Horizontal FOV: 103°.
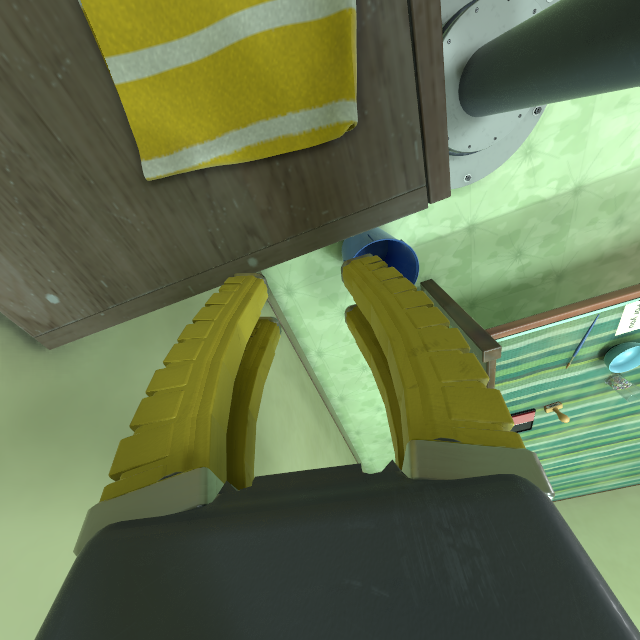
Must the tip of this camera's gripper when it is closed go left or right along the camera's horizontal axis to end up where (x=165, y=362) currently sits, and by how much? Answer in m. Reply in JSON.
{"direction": "left", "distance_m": 0.048}

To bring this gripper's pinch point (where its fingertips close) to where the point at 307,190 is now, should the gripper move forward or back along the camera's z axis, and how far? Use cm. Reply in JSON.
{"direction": "forward", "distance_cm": 5.1}

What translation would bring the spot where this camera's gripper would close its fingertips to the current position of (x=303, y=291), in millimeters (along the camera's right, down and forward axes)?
(-68, -119, 991)

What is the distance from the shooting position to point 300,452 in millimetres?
870

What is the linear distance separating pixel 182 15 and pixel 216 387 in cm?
20.6

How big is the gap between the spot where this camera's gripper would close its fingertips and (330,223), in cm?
9.8

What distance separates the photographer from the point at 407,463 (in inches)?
2.21

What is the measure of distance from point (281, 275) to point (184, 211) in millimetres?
897

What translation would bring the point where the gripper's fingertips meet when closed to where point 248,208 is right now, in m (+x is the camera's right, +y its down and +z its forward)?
(-0.051, -0.079, 0.055)

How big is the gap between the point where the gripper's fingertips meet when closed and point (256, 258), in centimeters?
10.3

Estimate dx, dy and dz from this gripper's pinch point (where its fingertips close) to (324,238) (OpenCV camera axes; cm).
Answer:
(1.0, -6.1, 7.2)

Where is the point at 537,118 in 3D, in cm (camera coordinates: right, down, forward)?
(69.0, -63.9, 80.0)

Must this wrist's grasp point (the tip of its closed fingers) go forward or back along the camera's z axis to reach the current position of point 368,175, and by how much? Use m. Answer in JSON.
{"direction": "forward", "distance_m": 0.048}

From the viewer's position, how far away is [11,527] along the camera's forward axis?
211 millimetres

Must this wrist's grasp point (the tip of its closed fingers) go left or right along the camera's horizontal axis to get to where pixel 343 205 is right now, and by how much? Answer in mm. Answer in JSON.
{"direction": "right", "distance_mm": 26}

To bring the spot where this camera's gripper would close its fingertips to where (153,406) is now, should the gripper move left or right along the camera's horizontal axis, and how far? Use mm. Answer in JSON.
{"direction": "left", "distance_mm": 42}

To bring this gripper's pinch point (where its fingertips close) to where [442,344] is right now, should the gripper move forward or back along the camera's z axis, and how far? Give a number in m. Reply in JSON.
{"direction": "back", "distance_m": 0.068}

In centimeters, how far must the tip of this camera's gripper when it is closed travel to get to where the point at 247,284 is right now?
3.7

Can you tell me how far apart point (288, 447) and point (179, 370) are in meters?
0.803

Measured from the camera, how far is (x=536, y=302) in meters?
1.253
